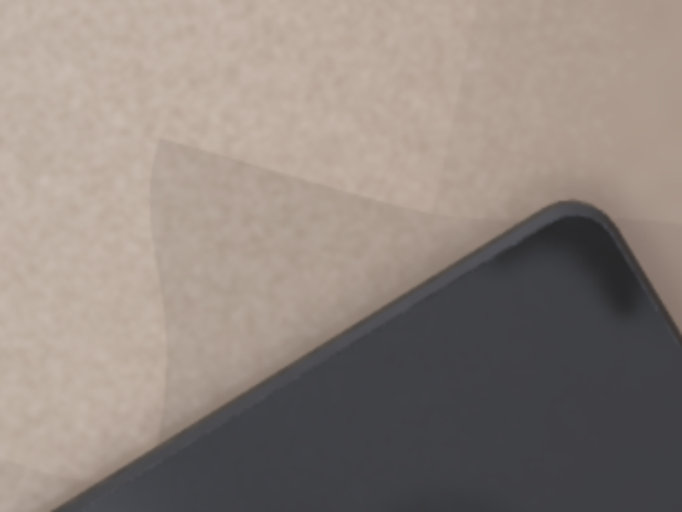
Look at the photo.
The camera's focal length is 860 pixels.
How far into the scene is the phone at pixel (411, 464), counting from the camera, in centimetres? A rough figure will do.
18

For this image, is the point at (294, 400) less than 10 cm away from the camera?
no

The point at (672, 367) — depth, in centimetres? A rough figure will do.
17

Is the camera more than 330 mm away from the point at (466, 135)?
no

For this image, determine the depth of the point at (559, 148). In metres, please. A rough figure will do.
0.17

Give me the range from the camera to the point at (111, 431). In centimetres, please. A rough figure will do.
19

